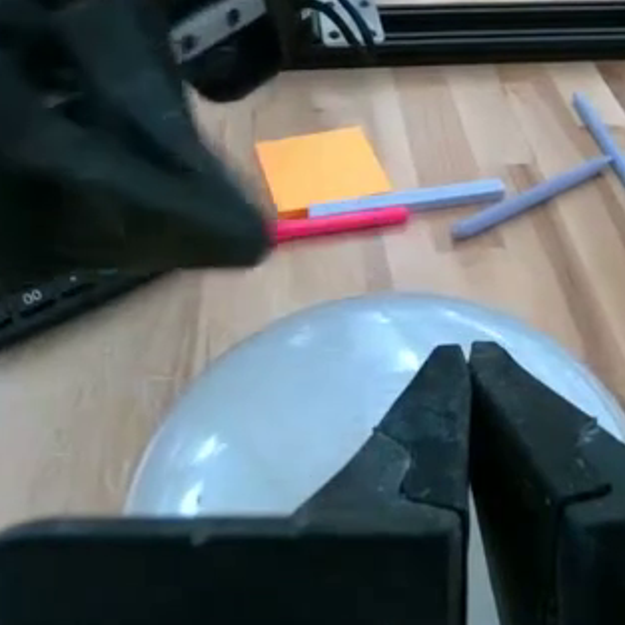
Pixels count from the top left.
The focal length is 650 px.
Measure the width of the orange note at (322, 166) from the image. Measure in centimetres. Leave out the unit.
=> 6.1
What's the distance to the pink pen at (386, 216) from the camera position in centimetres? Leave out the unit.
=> 33.3
